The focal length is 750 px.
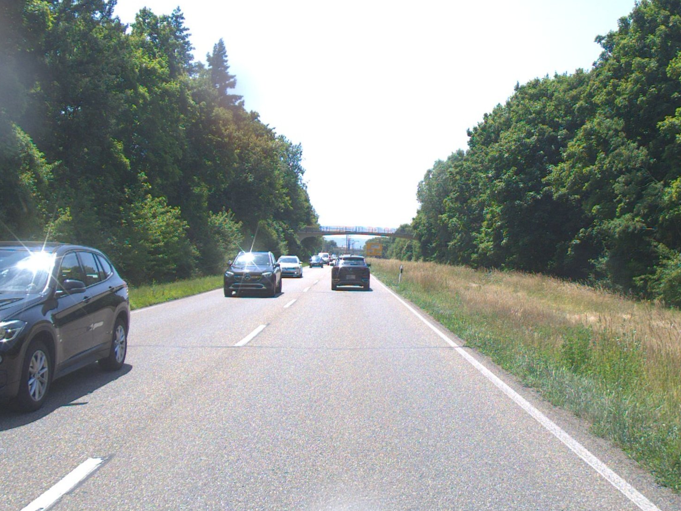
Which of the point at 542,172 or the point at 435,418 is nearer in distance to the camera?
the point at 435,418

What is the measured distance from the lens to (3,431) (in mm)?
6615

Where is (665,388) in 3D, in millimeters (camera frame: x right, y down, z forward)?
(3961, 1544, 9027)

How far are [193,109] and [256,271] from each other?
24.7 meters

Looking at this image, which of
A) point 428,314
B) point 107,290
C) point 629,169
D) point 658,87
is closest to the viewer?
point 107,290

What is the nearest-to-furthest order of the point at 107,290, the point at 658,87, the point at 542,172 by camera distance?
the point at 107,290 < the point at 658,87 < the point at 542,172

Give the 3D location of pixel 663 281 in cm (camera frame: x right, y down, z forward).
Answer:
(1417, 109, 3251)

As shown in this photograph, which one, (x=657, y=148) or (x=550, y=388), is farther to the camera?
(x=657, y=148)

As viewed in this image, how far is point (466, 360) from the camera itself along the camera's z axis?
11.2m

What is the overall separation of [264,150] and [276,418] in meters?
73.2

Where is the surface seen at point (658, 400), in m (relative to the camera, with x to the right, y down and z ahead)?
(3.69, 1.60, 8.60)

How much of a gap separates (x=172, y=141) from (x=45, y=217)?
19131mm

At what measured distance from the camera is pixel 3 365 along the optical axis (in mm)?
7625

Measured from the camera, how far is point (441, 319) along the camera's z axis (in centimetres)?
1824

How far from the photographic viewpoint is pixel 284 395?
8.39m

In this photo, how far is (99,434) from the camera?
6547mm

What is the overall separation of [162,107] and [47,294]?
41.5m

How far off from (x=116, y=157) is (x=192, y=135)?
59.9 ft

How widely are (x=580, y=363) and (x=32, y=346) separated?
6.73 m

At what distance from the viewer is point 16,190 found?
2461 cm

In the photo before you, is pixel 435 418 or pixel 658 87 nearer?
pixel 435 418

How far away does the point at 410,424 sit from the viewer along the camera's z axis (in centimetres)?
690

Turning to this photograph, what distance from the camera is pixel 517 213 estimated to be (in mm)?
51376
